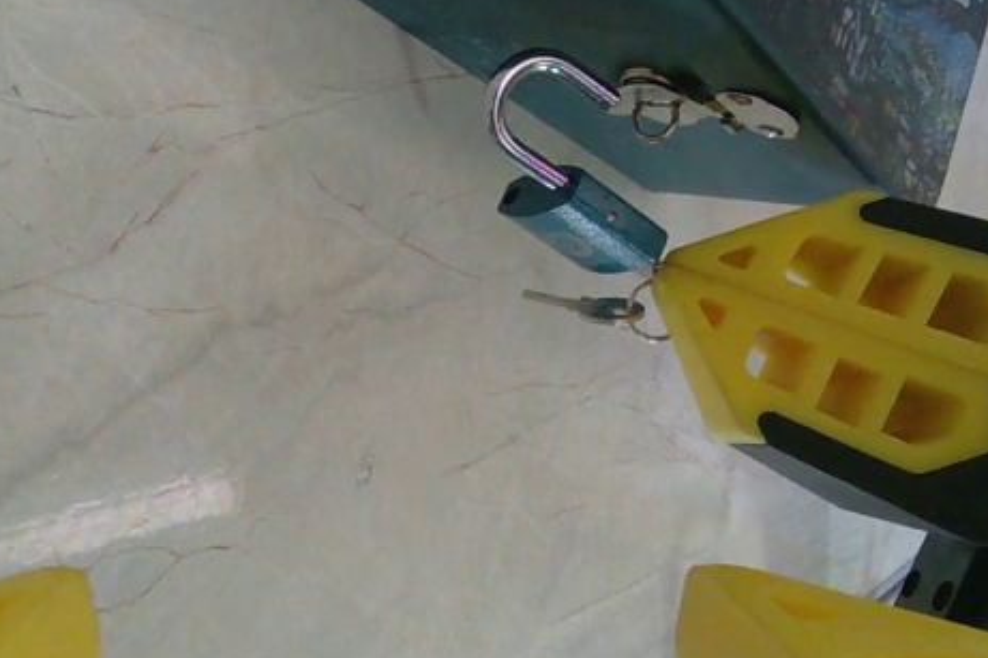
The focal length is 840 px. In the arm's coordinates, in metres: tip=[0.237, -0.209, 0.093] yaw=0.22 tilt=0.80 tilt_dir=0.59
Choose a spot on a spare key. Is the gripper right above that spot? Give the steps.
Spare key: pixel (584, 307)
Where the gripper would land: (80, 434)
Offset right in the image ≈ 0.146 m
Offset up in the image ≈ 0.001 m
Image right, in the arm's axes = (cos(yaw), sin(yaw)) = (cos(0.22), sin(0.22)) = (0.976, 0.218)
Image up, in the arm's axes = (-sin(yaw), cos(yaw)) = (-0.218, 0.976)
Move = offset right × image right + offset up × image up = 0.146 × (0.976, 0.218) + 0.001 × (-0.218, 0.976) = (0.142, 0.033) m
Target = tip + move = (0.237, -0.209) + (0.142, 0.033) = (0.379, -0.176) m
Length of the move = √(0.142² + 0.033²) = 0.146 m
Lined up (within 0.02 m)? 0.146 ≥ 0.02, so no
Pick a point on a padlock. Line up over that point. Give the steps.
Padlock: pixel (584, 223)
Where the gripper would land: (80, 434)
Offset right in the image ≈ 0.077 m
Offset up in the image ≈ 0.034 m
Image right, in the arm's axes = (cos(yaw), sin(yaw)) = (cos(0.22), sin(0.22)) = (0.976, 0.218)
Image up, in the arm's axes = (-sin(yaw), cos(yaw)) = (-0.218, 0.976)
Move = offset right × image right + offset up × image up = 0.077 × (0.976, 0.218) + 0.034 × (-0.218, 0.976) = (0.068, 0.050) m
Target = tip + move = (0.237, -0.209) + (0.068, 0.050) = (0.305, -0.159) m
Length of the move = √(0.068² + 0.050²) = 0.084 m
Lined up before moving (within 0.02 m)? 0.084 ≥ 0.02, so no
